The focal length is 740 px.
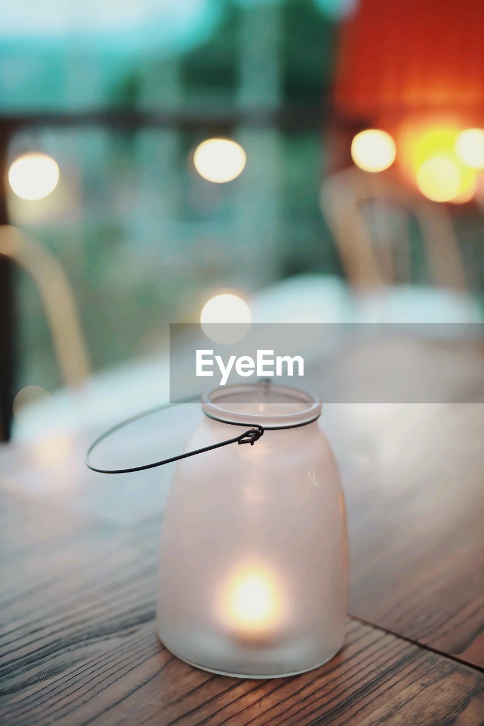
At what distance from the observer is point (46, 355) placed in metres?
2.28

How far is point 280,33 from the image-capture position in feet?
10.7

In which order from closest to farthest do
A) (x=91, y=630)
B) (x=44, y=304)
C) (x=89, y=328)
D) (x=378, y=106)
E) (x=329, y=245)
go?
(x=91, y=630), (x=44, y=304), (x=89, y=328), (x=329, y=245), (x=378, y=106)

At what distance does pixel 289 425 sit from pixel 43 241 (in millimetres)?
2097

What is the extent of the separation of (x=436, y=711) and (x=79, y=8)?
103 inches

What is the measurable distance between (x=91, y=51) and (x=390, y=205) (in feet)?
3.85

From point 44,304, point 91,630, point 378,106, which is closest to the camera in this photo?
point 91,630

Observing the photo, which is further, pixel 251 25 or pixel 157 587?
pixel 251 25

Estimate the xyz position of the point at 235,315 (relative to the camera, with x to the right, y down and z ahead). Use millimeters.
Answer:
(-21, -160, 2455)

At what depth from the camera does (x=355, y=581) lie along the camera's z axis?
530mm

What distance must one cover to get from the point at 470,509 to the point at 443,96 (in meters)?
3.37

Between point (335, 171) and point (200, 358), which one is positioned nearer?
point (200, 358)

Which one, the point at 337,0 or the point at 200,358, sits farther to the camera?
the point at 337,0

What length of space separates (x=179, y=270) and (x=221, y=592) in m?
2.50

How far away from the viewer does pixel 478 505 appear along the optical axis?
67 cm

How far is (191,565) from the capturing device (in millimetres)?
410

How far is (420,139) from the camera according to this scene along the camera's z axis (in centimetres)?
350

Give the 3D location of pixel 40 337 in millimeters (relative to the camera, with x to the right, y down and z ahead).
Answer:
(-614, -79, 2242)

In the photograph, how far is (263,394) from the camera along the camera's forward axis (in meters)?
0.47

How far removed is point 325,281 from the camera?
3018 millimetres

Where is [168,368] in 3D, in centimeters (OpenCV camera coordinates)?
(-27, 2, 272)

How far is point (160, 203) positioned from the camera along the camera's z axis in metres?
2.81

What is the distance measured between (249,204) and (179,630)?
2.94 metres
